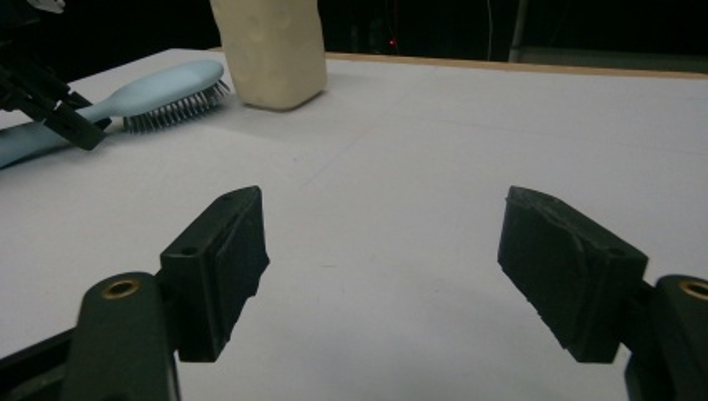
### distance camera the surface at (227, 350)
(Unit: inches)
6.1 in

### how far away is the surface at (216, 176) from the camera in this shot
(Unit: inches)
10.8 in

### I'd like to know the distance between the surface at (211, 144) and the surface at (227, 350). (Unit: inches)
8.4 in

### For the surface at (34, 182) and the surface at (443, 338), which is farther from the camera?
The surface at (34, 182)

